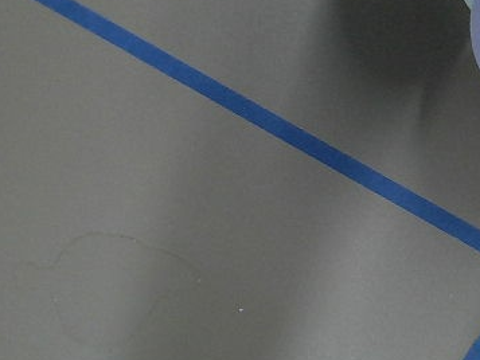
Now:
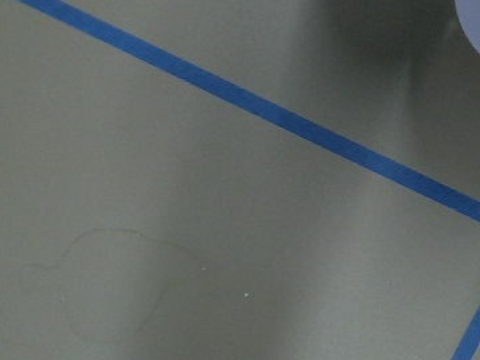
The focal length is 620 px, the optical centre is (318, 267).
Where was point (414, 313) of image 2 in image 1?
[409, 341]
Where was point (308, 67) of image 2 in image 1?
[317, 82]
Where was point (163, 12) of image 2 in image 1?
[171, 16]
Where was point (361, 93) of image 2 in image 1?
[369, 112]
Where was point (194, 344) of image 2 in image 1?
[184, 356]
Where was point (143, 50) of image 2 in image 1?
[149, 53]
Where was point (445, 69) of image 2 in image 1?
[459, 93]
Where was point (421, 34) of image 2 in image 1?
[436, 55]
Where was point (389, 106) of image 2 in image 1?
[398, 128]
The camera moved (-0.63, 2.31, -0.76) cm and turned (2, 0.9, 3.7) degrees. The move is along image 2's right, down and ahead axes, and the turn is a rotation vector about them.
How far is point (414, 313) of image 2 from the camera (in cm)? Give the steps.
In image 1: (409, 341)
Lens distortion: small
With the camera's turn undone = (409, 341) rotated by (-2, -0.9, -3.7) degrees = (405, 357)
Disparity in y = 357 − 313 = 44 px
Pixels from centre = 357 − 267 = 90 px
Depth = (focal length × move down − pixels from centre × move ahead) / disparity = (620 × 2.31 − 90 × (-0.76)) / 44 = (1432.2 − (-68.4)) / 44 = 1500.6 / 44 = 34.1 cm
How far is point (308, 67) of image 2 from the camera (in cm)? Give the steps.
In image 1: (317, 82)
Lens distortion: small
With the camera's turn undone = (317, 82) rotated by (-2, -0.9, -3.7) degrees = (296, 106)
Disparity in y = 106 − 67 = 39 px
Pixels from centre = 106 − 267 = -161 px
Depth = (focal length × move down − pixels from centre × move ahead) / disparity = (620 × 2.31 − (-161) × (-0.76)) / 39 = (1432.2 − 122.36) / 39 = 1309.84 / 39 = 33.6 cm
